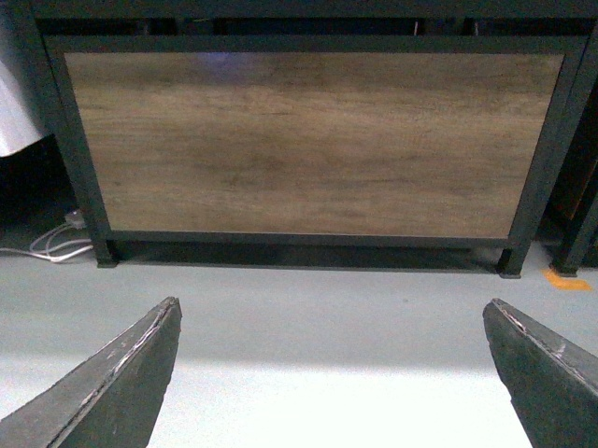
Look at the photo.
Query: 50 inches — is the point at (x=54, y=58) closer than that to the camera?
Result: yep
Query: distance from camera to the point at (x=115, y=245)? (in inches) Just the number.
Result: 38.9
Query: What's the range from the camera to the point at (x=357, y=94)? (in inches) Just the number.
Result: 28.1
